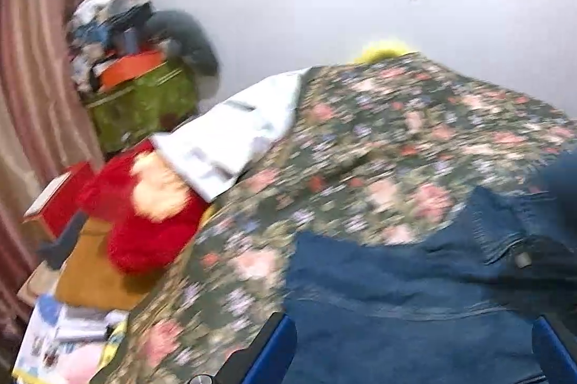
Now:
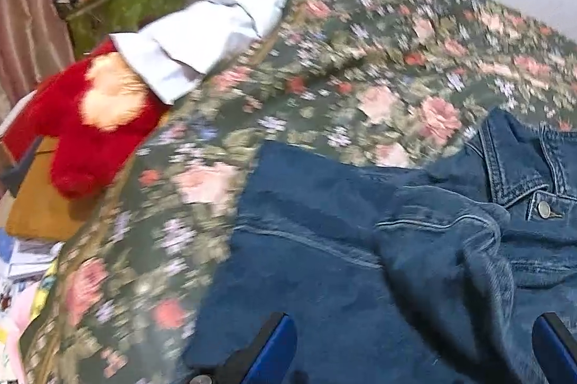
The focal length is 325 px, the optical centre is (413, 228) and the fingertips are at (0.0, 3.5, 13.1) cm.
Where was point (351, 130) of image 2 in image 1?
[363, 217]
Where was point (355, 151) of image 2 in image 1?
[368, 234]
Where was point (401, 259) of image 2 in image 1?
[411, 309]
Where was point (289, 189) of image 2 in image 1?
[321, 266]
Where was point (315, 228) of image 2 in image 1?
[344, 292]
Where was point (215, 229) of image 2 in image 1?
[269, 297]
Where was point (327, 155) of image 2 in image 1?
[347, 239]
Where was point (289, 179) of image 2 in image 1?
[320, 258]
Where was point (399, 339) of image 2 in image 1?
[414, 365]
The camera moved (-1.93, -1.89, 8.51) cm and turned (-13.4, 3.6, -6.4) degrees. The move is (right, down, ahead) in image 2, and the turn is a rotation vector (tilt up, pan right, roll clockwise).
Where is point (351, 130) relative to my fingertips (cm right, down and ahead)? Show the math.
Same point in image 1: (363, 217)
Lens distortion: small
With the camera's turn undone = (363, 217) rotated by (13.4, -3.6, 6.4) degrees = (345, 131)
Disparity in x = 345 - 351 = -6 px, too small to triangulate
Estimated depth ~ 32.8 cm
Right of the camera ~ -6.6 cm
Down from the camera ~ -10.5 cm
From the fingertips = (right, down, depth) - fingertips = (-6.6, -10.5, 32.8) - (0.0, 3.5, 13.1) = (-6.6, -14.0, 19.7) cm
Between the fingers? no
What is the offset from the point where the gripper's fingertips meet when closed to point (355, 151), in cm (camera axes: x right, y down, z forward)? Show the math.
Same point in image 1: (368, 234)
Lens distortion: small
With the camera's turn undone = (368, 234) rotated by (13.4, -3.6, 6.4) degrees = (349, 150)
Disparity in x = 349 - 355 = -6 px, too small to triangulate
Estimated depth ~ 31.9 cm
Right of the camera ~ -5.9 cm
Down from the camera ~ -7.9 cm
From the fingertips = (right, down, depth) - fingertips = (-5.9, -7.9, 31.9) - (0.0, 3.5, 13.1) = (-5.9, -11.4, 18.8) cm
Between the fingers? no
